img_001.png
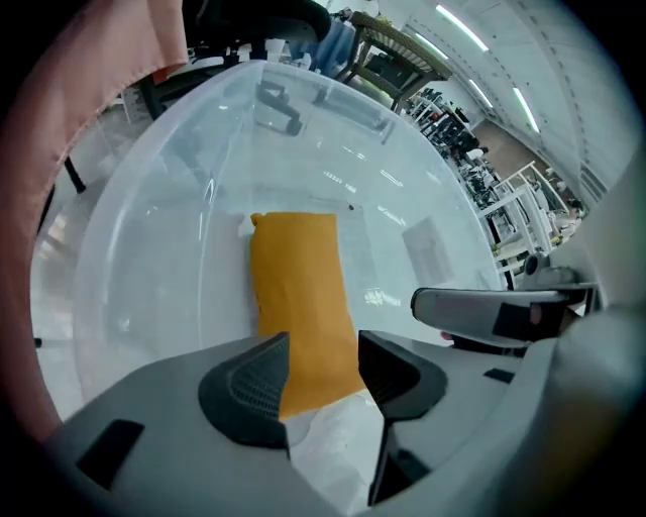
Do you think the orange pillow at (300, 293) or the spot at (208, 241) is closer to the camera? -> the orange pillow at (300, 293)
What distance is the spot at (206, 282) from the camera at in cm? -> 26.3 centimeters
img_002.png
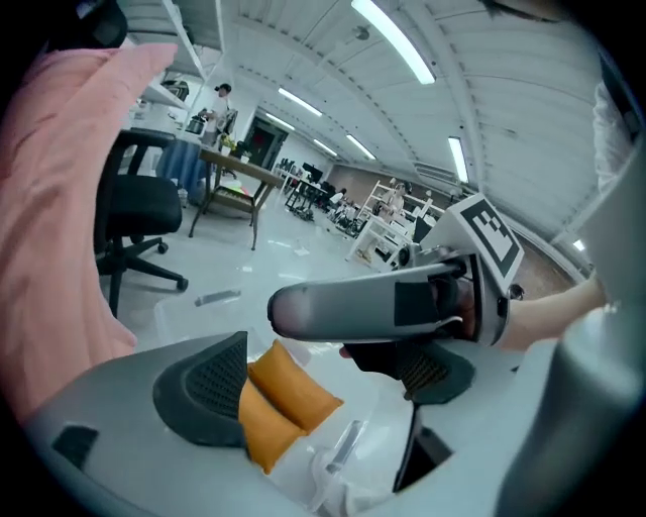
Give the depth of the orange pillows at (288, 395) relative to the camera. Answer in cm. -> 41.7 centimeters
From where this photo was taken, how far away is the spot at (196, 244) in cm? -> 95.8 centimeters
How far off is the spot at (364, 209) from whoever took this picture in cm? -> 484.0 centimeters
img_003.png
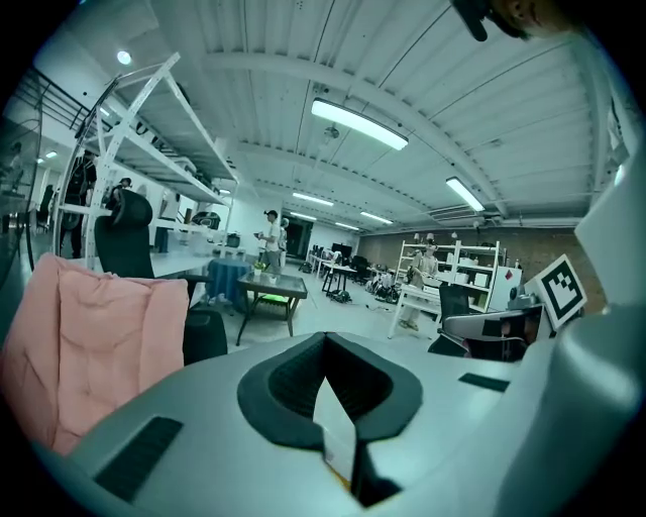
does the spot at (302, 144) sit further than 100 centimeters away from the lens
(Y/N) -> Y
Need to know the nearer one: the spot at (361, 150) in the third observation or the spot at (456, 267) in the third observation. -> the spot at (361, 150) in the third observation
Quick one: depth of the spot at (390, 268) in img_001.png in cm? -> 47.9 centimeters
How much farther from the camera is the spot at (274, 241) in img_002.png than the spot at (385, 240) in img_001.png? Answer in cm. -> 115.3 centimeters
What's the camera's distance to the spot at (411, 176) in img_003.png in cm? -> 262.1 centimeters
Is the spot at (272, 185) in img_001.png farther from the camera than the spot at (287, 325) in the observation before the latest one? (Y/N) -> Y
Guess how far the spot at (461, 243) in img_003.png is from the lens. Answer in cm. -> 321.0 centimeters
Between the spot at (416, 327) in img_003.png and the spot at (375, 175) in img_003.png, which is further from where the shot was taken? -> the spot at (375, 175) in img_003.png
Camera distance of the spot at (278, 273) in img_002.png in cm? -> 122.2 centimeters
